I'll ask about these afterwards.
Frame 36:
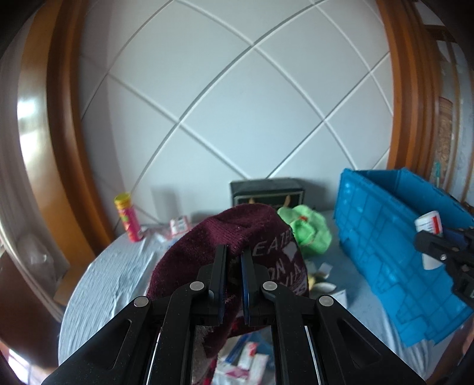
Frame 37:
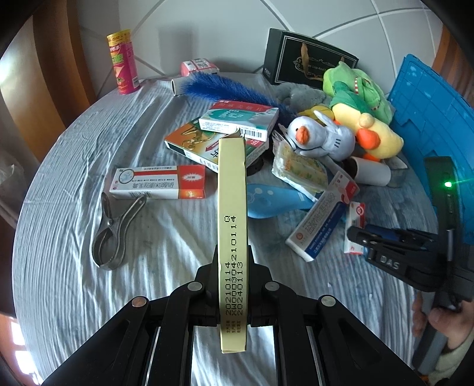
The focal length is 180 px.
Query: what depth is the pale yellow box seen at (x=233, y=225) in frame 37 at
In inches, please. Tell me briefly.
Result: The pale yellow box seen at (x=233, y=225) in frame 37 sits about 2.7 inches away.
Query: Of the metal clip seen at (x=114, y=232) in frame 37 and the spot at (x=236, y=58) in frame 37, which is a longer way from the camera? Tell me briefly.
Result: The spot at (x=236, y=58) in frame 37 is more distant.
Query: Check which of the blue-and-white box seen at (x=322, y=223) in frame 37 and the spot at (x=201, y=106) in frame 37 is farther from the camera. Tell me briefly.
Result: The more distant is the spot at (x=201, y=106) in frame 37.
